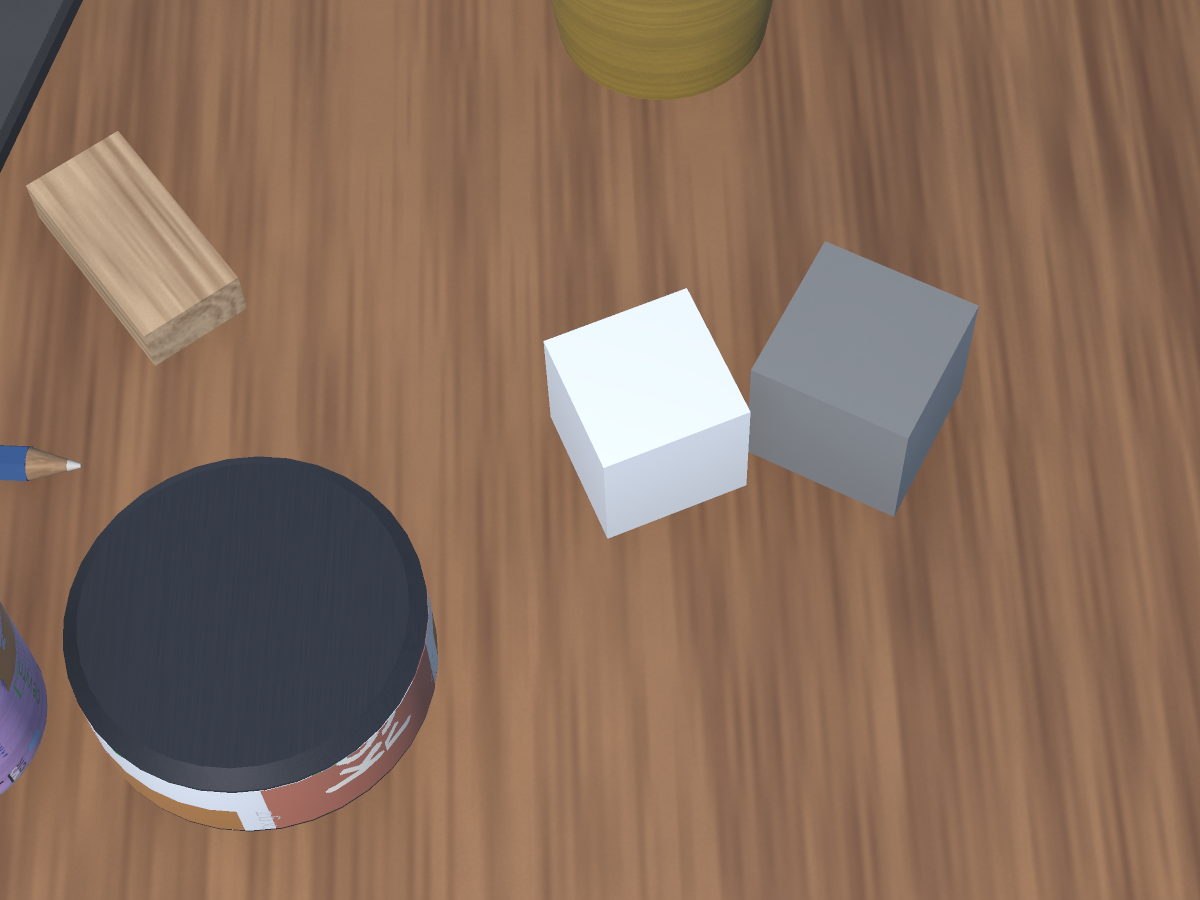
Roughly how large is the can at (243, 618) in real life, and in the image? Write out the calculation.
Actual size ≈ 8.8 cm
Edge pixels: (205, 464), (295, 824)
Size in pixels = √((295 − 205)² + (824 − 464)²) = 371 px
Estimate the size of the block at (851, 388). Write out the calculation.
Actual size ≈ 5.7 cm
Edge pixels: (811, 479), (903, 274)
Size in pixels = √((903 − 811)² + (479 − 274)²) = 225 px
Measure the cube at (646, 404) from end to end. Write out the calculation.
Actual size ≈ 5.2 cm
Edge pixels: (612, 316), (686, 507)
Size in pixels = √((686 − 612)² + (507 − 316)²) = 205 px
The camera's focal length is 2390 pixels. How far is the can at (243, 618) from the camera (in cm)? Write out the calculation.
Depth = focal length × actual size ÷ size in pixels = 2390 × 8.8 ÷ 371 = 56.7 cm
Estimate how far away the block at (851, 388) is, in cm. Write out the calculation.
Depth = focal length × actual size ÷ size in pixels = 2390 × 5.7 ÷ 225 = 60.5 cm
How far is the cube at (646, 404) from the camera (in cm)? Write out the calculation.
Depth = focal length × actual size ÷ size in pixels = 2390 × 5.2 ÷ 205 = 60.6 cm
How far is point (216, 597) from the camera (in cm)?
55.3
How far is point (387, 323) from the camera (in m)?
0.628
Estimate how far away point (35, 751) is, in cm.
56.9
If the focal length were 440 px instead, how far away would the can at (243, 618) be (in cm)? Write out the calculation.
Depth = focal length × actual size ÷ size in pixels = 440 × 8.8 ÷ 371 = 10.4 cm
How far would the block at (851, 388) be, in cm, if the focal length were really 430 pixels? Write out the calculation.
Depth = focal length × actual size ÷ size in pixels = 430 × 5.7 ÷ 225 = 10.9 cm
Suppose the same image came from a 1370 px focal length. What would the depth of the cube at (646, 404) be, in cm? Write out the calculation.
Depth = focal length × actual size ÷ size in pixels = 1370 × 5.2 ÷ 205 = 34.8 cm
